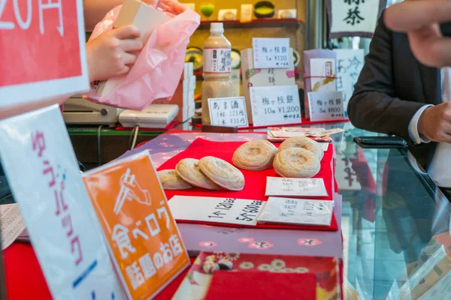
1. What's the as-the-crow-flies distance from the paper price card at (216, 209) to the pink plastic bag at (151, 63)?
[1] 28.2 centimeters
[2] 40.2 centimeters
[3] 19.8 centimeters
[2] 40.2 centimeters
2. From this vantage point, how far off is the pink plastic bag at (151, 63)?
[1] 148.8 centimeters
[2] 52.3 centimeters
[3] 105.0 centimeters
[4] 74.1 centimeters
[1] 148.8 centimeters
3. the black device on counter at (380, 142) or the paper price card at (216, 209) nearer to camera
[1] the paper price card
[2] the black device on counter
[1] the paper price card
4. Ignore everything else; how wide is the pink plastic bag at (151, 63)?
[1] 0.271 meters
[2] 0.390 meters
[1] 0.271 meters
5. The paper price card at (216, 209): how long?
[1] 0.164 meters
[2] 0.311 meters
[1] 0.164 meters
